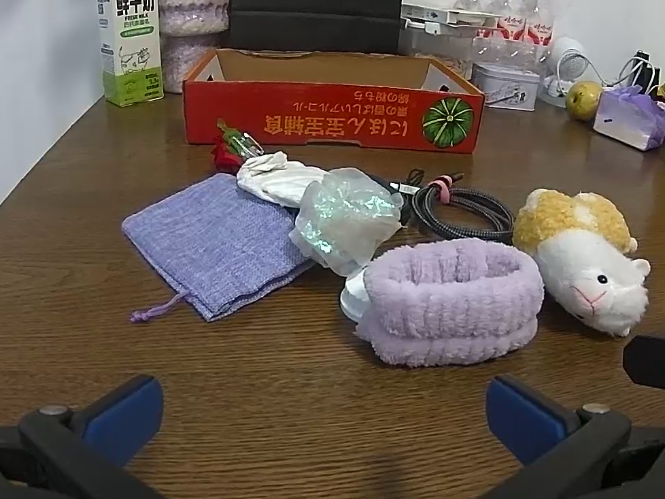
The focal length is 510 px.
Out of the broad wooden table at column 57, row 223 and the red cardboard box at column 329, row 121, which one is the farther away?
The red cardboard box is the more distant one.
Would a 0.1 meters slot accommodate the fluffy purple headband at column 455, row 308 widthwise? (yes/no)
yes
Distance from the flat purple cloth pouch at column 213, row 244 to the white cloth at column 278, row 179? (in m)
Straight line: 0.066 meters.
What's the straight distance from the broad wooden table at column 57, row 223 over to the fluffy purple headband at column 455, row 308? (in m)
The distance is about 0.316 meters.
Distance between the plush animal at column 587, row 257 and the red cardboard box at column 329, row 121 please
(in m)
Best guess: 0.321 meters.
